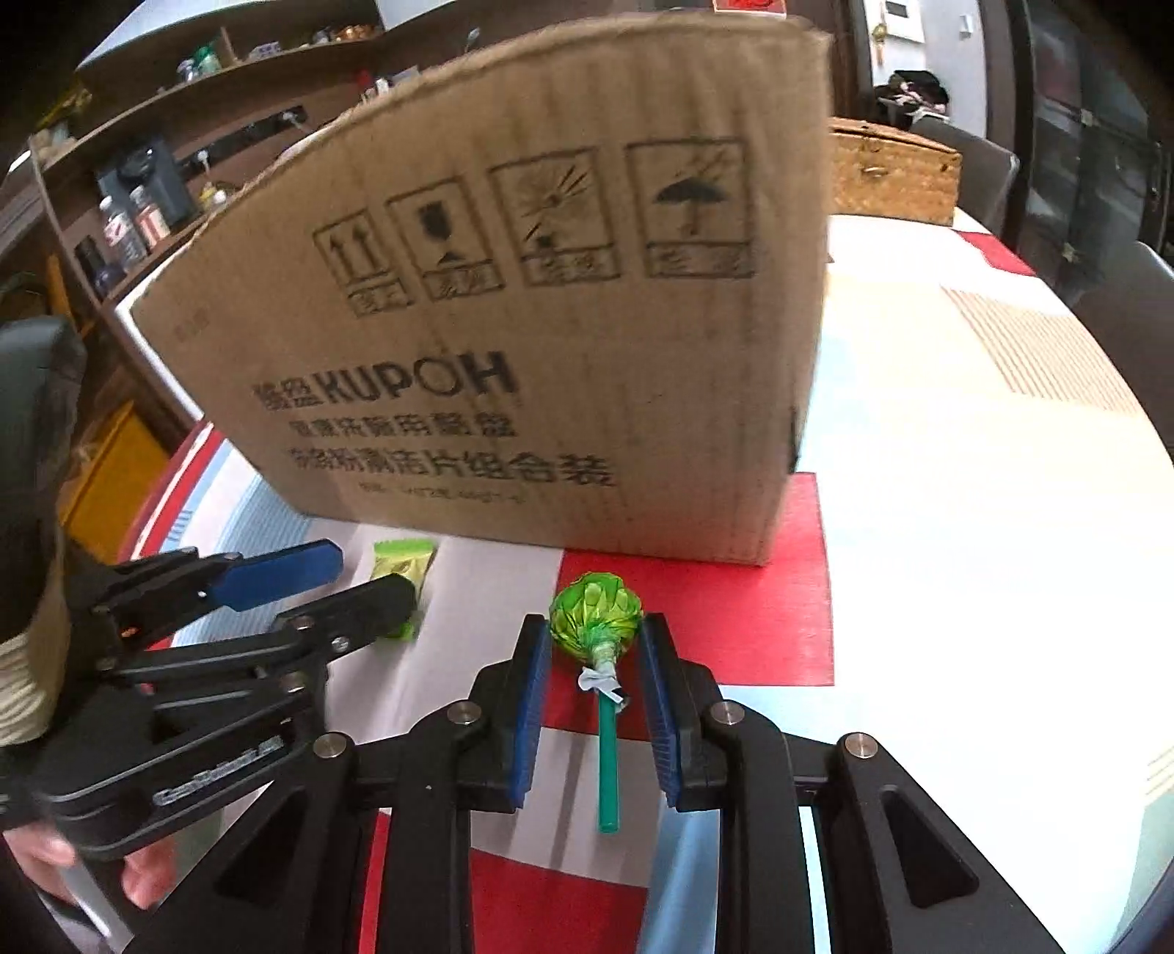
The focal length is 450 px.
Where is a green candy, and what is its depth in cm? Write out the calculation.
Location: (596, 614)
Edge pixels: (568, 653), (622, 581)
Apparent span = sqrt((622 - 568)**2 + (653 - 581)**2) = 90 px
Actual span ~ 2.4 cm
Depth = focal length * actual span / apparent span = 450 * 2.4 / 90 = 12.0 cm
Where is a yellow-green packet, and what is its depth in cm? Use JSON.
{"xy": [405, 558], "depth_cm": 16.6}
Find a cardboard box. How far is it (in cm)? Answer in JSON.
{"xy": [527, 303], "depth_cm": 7.7}
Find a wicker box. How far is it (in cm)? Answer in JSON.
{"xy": [890, 173], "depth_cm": 27.4}
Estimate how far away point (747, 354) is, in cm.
7.6
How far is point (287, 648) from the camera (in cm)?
8.4
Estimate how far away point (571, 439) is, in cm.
11.0
